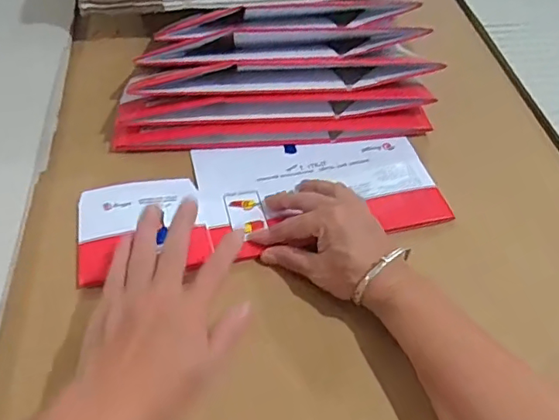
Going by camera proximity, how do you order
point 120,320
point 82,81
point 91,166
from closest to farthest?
1. point 120,320
2. point 91,166
3. point 82,81

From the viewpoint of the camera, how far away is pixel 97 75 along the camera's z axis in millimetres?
641

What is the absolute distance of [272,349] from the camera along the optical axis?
409 millimetres

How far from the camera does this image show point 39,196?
511 millimetres

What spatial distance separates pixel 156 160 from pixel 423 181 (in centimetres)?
27.7

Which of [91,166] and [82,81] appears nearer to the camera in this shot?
[91,166]

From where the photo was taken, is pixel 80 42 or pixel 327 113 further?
pixel 80 42

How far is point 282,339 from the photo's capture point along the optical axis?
41.4 cm

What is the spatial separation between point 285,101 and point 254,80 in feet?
0.143

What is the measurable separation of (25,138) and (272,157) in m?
0.290

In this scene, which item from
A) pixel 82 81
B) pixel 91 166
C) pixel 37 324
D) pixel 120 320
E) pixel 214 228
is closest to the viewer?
pixel 120 320

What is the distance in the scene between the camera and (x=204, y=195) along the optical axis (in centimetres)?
51.4

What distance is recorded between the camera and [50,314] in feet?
1.392

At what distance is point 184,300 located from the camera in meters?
0.359

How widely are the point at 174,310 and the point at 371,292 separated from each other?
0.490 ft

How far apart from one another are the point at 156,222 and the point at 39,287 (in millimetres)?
129

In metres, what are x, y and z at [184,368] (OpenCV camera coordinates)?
(-0.059, 0.098, 0.324)

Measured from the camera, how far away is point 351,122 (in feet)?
1.883

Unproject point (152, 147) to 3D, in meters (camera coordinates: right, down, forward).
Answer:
(-0.135, -0.066, 0.558)

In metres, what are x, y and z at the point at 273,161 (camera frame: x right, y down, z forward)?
(-0.006, -0.051, 0.555)

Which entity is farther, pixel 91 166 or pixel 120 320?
pixel 91 166

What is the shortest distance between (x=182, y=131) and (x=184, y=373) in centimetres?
30.7

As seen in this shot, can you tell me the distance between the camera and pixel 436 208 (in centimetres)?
51.6
